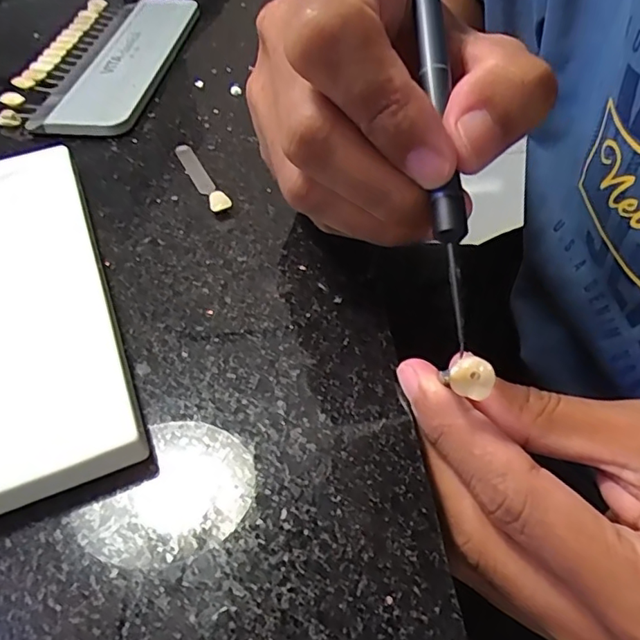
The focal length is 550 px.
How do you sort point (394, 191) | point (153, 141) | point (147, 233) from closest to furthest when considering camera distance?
point (394, 191)
point (147, 233)
point (153, 141)

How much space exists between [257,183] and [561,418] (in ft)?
0.483

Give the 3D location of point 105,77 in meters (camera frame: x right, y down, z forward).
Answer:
(-0.110, -0.124, 0.286)

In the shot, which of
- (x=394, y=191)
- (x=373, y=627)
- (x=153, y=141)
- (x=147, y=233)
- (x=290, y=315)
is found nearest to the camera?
(x=373, y=627)

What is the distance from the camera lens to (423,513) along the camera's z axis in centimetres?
13.5

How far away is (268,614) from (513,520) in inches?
2.43

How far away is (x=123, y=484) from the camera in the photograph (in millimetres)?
142

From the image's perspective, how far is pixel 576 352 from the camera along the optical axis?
0.301 m

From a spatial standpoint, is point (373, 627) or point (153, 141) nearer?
point (373, 627)

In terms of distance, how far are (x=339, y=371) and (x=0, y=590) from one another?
101 millimetres

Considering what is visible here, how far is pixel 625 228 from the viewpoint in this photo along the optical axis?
0.846ft

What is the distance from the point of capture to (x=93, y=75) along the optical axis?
0.286 metres

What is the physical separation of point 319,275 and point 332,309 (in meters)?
0.016

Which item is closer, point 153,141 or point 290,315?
point 290,315

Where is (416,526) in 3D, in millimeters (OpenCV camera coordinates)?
(24, 51, 133)

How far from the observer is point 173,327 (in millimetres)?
178

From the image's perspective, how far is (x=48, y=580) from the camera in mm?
128

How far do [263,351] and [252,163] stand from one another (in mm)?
103

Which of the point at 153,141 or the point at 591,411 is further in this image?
the point at 153,141

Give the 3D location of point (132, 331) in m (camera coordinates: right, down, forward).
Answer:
(-0.061, 0.004, 0.177)

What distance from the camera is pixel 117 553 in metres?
0.132

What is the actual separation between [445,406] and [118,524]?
0.089 metres

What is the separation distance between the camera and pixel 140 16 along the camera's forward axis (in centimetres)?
33.1
